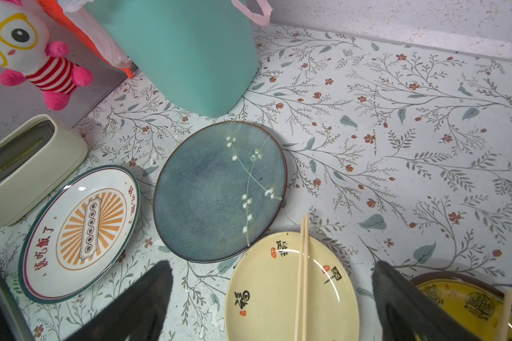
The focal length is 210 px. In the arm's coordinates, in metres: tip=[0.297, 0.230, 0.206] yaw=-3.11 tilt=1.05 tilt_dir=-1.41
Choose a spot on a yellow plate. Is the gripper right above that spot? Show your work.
Yellow plate: pixel (464, 296)
Spot straight below the gripper: (305, 291)
Gap right in the image ≈ 0.166 m
Gap up in the image ≈ -0.004 m
Image right, in the arm's axes = (cos(yaw), sin(yaw)) = (cos(-3.11), sin(-3.11)) = (-1.000, -0.032)
Image up, in the arm's axes = (-sin(yaw), cos(yaw)) = (0.032, -1.000)
Move = gap right · image right + gap up · image up = 0.166 · (-1.000, -0.032) + (-0.004) · (0.032, -1.000) = (-0.166, -0.001) m
Goal = tip + move = (0.297, 0.230) + (-0.166, -0.001) = (0.131, 0.229) m
Length of the move = √((-0.166)² + (-0.001)²) = 0.166 m
Lined up (within 0.02 m)? 0.166 ≥ 0.02, so no
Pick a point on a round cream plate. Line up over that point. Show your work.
Round cream plate: pixel (259, 311)
Spot straight below the gripper: (305, 291)
Gap right in the image ≈ -0.057 m
Gap up in the image ≈ -0.020 m
Image right, in the arm's axes = (cos(yaw), sin(yaw)) = (cos(-3.11), sin(-3.11)) = (-1.000, -0.032)
Image up, in the arm's axes = (-sin(yaw), cos(yaw)) = (0.032, -1.000)
Move = gap right · image right + gap up · image up = -0.057 · (-1.000, -0.032) + (-0.020) · (0.032, -1.000) = (0.056, 0.022) m
Goal = tip + move = (0.297, 0.230) + (0.056, 0.022) = (0.353, 0.252) m
Length of the move = √(0.056² + 0.022²) = 0.060 m
Lined up to begin with (within 0.02 m)? 0.060 ≥ 0.02, so no
